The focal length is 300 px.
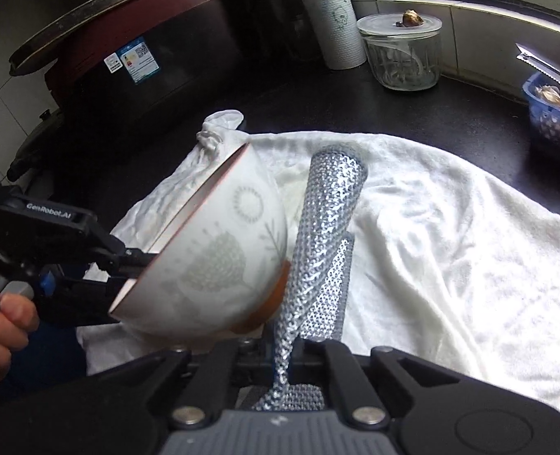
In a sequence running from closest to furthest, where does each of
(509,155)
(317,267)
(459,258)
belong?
(317,267) < (459,258) < (509,155)

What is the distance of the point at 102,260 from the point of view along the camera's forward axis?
0.161 meters

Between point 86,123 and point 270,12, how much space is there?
1.279ft

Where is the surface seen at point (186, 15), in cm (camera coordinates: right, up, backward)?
(-14.4, 33.7, -38.3)

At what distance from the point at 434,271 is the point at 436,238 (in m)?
0.030

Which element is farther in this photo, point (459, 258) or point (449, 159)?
point (449, 159)

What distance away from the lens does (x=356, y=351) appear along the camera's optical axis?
0.156 meters

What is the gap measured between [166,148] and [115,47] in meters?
0.187

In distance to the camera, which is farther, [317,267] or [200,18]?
[200,18]

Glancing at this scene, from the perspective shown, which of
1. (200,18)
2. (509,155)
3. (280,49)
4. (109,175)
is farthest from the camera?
(280,49)

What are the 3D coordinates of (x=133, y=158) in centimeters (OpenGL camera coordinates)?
(-24.9, 12.2, -47.8)

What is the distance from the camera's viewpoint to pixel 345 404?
0.186 feet

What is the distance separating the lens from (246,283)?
13.6cm

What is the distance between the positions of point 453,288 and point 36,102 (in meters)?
1.340

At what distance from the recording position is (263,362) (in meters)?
0.090

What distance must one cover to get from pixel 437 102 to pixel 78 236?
35.9cm

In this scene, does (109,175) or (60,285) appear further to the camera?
(109,175)

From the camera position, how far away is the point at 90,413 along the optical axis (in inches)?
1.82

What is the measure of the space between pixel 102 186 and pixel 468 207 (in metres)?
0.513

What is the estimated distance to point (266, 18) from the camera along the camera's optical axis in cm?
49.4

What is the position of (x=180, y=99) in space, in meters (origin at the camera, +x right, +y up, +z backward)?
(-0.167, 0.219, -0.470)

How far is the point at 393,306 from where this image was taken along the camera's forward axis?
166mm

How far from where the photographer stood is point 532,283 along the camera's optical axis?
137 millimetres
